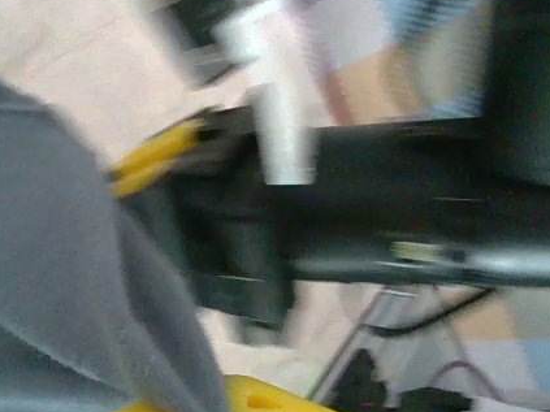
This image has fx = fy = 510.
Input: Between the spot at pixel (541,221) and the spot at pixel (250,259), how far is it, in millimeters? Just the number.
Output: 81
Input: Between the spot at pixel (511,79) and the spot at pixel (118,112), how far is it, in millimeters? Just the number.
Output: 328
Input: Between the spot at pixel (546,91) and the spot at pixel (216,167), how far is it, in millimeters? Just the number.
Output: 92
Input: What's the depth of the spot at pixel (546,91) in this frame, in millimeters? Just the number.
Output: 116
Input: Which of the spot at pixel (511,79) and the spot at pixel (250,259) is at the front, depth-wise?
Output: spot at pixel (511,79)
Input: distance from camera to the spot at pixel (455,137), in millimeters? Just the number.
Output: 160
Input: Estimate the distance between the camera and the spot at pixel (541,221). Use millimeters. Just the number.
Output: 146
